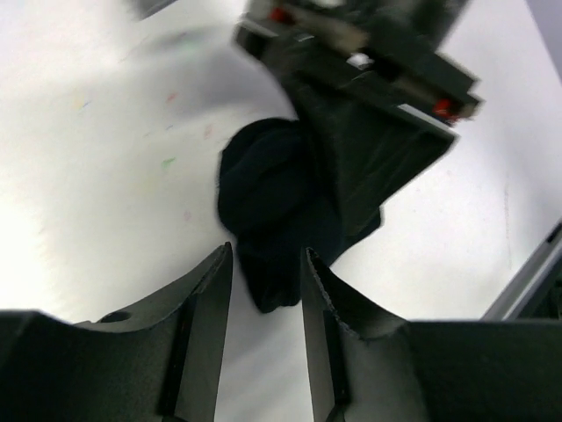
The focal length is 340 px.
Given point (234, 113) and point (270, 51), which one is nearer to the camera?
point (270, 51)

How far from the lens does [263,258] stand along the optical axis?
17.9 centimetres

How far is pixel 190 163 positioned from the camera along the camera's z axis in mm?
192

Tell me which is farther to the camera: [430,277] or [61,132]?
[430,277]

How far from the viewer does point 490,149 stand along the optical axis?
340mm

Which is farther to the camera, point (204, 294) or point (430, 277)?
point (430, 277)

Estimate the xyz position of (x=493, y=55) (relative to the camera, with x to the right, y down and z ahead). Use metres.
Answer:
(0.237, -0.174, 0.375)

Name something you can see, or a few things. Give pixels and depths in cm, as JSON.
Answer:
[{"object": "white table", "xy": [106, 132], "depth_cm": 17.4}, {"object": "dark sock", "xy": [277, 188], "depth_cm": 18.6}]

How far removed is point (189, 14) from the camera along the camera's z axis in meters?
0.21

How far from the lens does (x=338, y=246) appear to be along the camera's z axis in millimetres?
202

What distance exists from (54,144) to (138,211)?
0.162ft

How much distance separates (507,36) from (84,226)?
1.579 ft

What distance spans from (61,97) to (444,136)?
0.18m

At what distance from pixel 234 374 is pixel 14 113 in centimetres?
16.7

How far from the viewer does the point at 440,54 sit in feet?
0.42

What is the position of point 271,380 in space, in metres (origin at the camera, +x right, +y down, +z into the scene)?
(-0.004, 0.094, 0.192)

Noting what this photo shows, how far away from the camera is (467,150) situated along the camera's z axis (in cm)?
32.0

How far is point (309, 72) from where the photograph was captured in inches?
4.61
